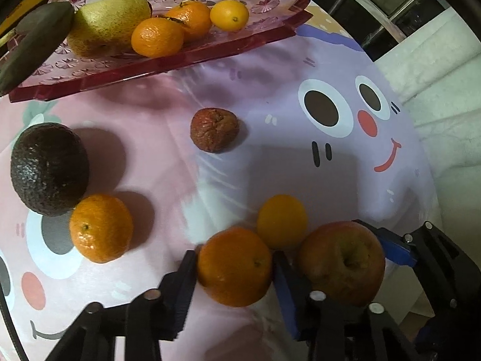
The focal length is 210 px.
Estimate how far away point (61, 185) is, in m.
0.081
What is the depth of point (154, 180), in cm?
12.9
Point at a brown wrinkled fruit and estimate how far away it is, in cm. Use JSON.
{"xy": [214, 130], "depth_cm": 11.6}
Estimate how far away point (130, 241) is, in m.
0.122
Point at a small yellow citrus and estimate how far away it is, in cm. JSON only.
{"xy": [282, 220], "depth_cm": 11.6}
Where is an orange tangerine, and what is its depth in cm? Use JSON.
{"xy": [235, 266], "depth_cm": 9.9}
